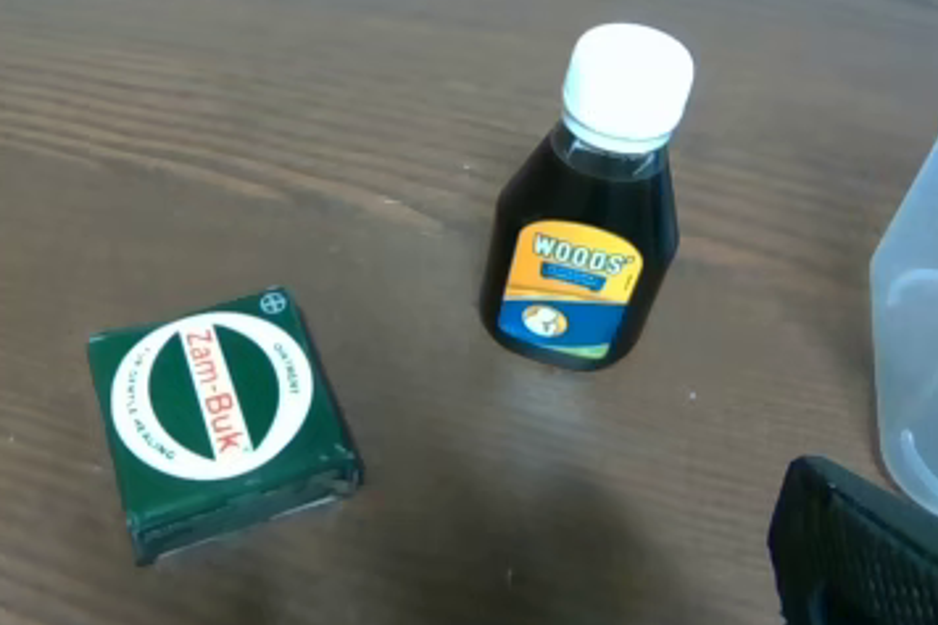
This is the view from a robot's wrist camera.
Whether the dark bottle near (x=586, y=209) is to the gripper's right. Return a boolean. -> true
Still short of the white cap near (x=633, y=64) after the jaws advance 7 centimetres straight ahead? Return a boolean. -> true
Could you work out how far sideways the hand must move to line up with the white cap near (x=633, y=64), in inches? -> 2.8 inches to the right
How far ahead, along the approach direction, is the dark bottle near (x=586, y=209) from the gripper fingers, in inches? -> 5.6 inches
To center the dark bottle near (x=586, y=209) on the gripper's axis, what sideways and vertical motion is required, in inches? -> 2.6 inches to the right, then 1.3 inches down
